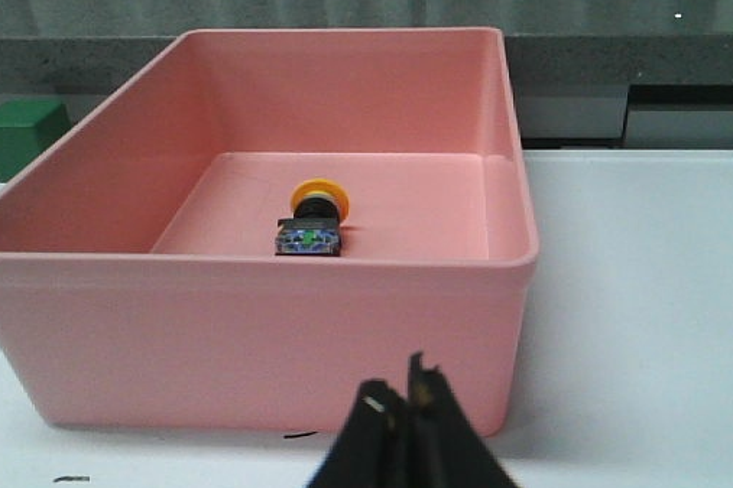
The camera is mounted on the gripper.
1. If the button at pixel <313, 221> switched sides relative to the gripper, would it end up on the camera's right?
Yes
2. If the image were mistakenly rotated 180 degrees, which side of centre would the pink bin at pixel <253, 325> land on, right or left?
Right
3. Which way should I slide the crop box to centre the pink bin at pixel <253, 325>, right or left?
Left
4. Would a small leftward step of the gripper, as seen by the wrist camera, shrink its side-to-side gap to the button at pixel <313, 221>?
Yes
